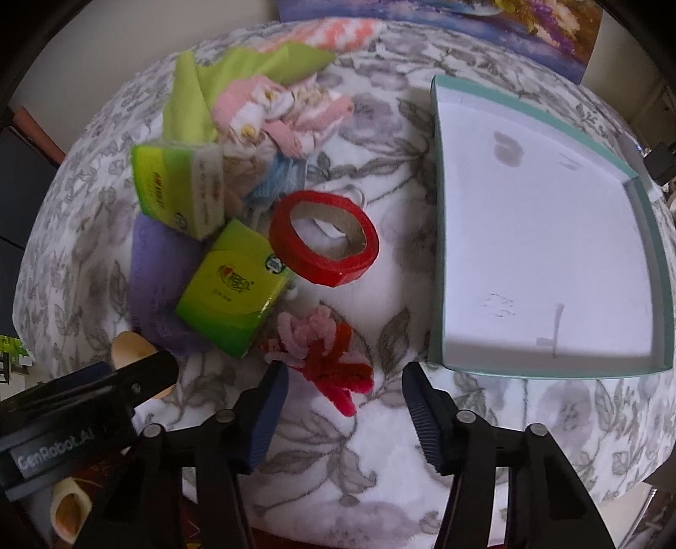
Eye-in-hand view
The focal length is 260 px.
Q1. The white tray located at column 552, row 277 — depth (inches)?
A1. 5.3 in.

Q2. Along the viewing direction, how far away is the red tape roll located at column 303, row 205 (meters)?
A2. 0.128 m.

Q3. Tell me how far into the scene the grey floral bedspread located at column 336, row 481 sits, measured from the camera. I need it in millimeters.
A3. 120 mm.

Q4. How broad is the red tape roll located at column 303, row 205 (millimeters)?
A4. 56 mm.

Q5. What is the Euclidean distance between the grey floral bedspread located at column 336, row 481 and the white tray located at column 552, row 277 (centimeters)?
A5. 18.9 cm.

